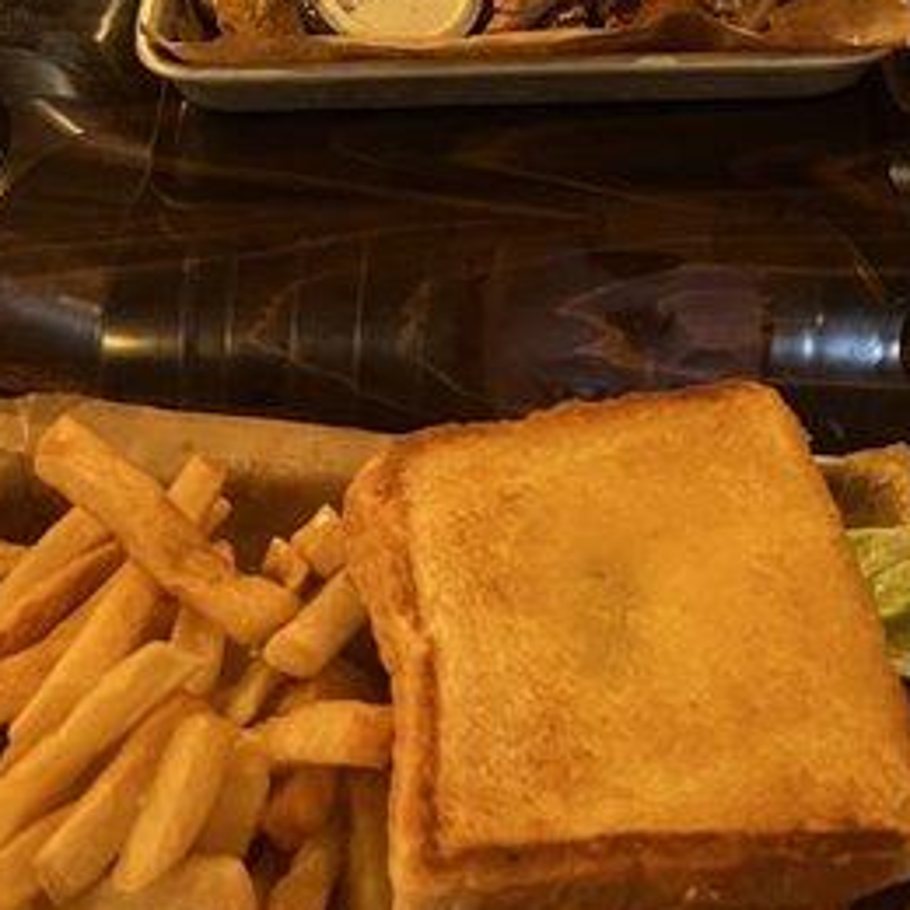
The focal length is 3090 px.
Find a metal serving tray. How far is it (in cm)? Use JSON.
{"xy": [467, 75], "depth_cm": 96.5}
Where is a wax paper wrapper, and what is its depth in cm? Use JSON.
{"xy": [806, 19], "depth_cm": 97.7}
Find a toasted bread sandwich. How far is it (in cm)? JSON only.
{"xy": [635, 698], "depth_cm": 69.5}
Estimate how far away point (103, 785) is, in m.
0.70
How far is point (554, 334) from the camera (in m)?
0.91
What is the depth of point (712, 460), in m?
0.74
